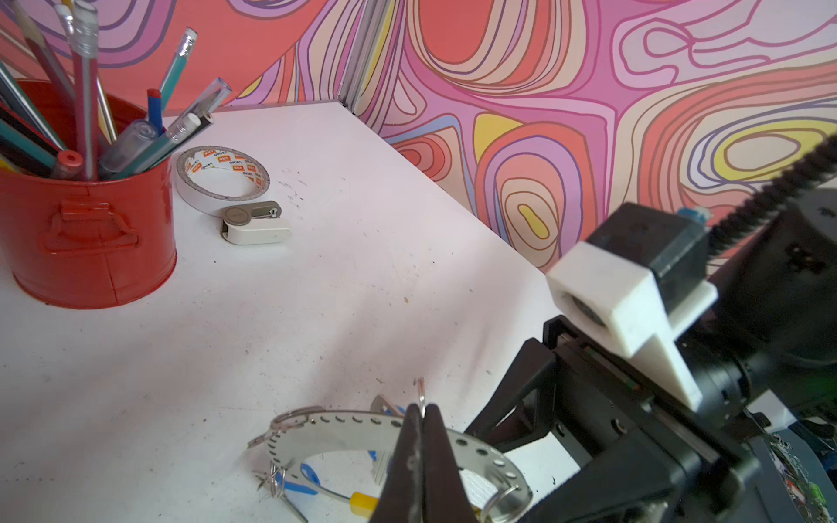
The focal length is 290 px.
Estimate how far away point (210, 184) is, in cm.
34.7
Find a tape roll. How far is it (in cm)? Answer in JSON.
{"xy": [222, 178], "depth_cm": 36.1}
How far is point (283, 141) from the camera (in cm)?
47.0
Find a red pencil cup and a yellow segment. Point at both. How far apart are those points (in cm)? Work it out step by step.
Red pencil cup: at (85, 236), depth ≈ 18.2 cm
Yellow segment: at (539, 227), depth ≈ 66.2 cm
Offset in the image plane ≈ 47.7 cm
Depth offset = 66.2 − 18.2 = 48.0 cm
Straight-line distance = √(offset in the image plane² + depth offset²) = √(47.7² + 48.0²) = 67.7 cm
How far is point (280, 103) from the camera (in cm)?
56.8
